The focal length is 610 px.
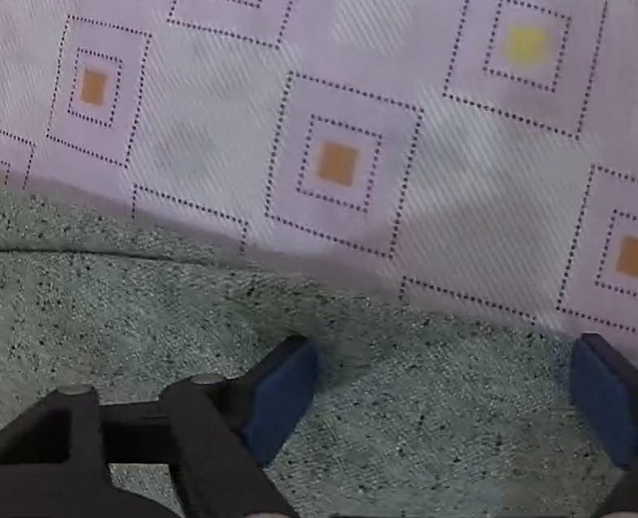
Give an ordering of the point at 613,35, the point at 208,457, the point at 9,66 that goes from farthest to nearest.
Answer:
the point at 9,66, the point at 613,35, the point at 208,457

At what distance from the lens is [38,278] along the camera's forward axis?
0.545 ft

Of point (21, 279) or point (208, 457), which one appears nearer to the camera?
point (208, 457)

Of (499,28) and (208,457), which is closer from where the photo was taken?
(208,457)

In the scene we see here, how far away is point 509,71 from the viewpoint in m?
0.142

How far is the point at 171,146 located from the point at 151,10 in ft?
0.135

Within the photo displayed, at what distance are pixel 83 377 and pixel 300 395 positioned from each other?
0.070m

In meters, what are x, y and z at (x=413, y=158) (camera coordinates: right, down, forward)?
(0.023, -0.025, 0.151)

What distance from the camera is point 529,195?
145 mm

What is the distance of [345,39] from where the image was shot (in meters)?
0.152

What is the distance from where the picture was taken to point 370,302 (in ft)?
0.490

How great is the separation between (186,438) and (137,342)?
77 millimetres

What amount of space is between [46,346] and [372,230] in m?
0.102

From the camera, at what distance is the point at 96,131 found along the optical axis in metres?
0.172

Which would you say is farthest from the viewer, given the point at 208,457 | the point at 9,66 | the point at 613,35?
the point at 9,66

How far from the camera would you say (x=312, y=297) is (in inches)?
5.96

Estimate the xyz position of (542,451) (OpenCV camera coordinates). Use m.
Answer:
(0.053, 0.049, 0.139)

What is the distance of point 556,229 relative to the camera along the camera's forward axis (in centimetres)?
14.4

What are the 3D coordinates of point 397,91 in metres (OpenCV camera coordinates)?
(0.019, -0.042, 0.150)

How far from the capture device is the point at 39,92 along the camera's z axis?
6.93 inches

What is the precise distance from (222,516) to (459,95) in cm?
11.6

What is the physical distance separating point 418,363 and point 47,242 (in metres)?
0.109

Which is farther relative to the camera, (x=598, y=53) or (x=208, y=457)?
(x=598, y=53)
